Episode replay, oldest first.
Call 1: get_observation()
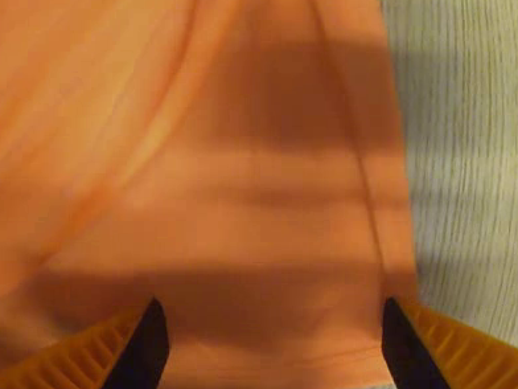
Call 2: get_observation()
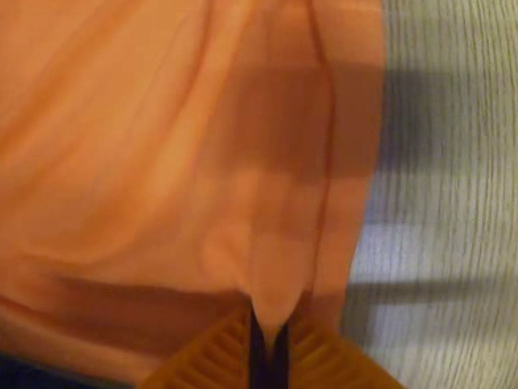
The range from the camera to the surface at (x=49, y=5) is 149 mm.
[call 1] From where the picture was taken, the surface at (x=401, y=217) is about 137 mm away.
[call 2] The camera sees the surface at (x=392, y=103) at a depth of 136 mm.
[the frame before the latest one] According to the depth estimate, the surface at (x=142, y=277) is 138 mm from the camera.
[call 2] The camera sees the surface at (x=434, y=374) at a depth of 133 mm.
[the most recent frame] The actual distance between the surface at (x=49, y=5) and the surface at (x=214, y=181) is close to 114 mm.
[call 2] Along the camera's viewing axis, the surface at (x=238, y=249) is 138 mm out.
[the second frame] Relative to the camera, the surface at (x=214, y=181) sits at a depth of 140 mm.
